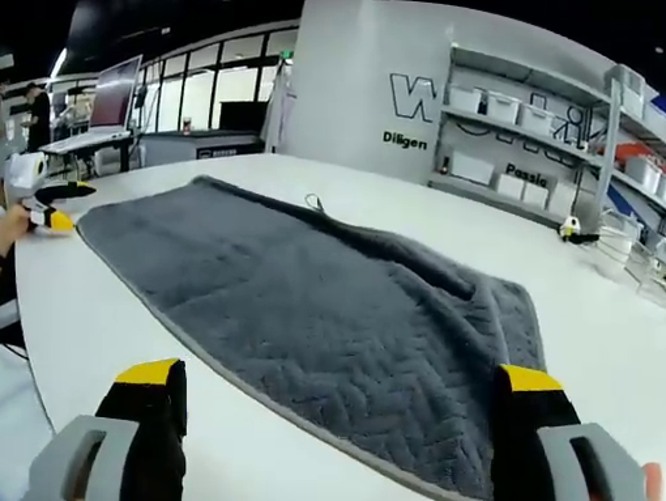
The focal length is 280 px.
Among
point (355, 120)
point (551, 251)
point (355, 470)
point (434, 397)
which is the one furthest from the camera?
point (355, 120)

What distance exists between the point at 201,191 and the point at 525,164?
273.5cm

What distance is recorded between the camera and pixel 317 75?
253.8 centimetres

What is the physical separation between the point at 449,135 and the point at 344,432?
2.766m

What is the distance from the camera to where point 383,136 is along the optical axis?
264.7 centimetres

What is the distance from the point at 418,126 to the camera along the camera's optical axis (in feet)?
8.069

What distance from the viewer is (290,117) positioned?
2777 mm

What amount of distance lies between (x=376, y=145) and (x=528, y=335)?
2.742m

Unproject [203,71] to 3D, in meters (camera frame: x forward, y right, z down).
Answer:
(3.903, -2.418, -3.290)

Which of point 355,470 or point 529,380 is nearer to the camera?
point 529,380

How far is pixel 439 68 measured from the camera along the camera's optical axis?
2147mm

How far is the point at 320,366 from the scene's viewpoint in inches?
7.50

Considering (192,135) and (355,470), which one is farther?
(192,135)

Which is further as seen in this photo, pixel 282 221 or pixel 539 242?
pixel 539 242

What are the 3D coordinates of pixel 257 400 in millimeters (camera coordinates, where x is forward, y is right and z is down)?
(160, -50, 100)

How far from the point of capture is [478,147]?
2.266 metres

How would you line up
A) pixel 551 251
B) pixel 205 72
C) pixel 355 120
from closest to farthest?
pixel 551 251 < pixel 355 120 < pixel 205 72

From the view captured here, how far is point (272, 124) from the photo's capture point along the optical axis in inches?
102.33

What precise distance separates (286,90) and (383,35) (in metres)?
1.206

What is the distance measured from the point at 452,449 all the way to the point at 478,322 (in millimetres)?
137

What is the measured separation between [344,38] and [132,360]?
3.160m

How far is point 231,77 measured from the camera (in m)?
3.733

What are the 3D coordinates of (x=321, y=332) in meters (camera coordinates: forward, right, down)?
(0.227, -0.009, 0.070)
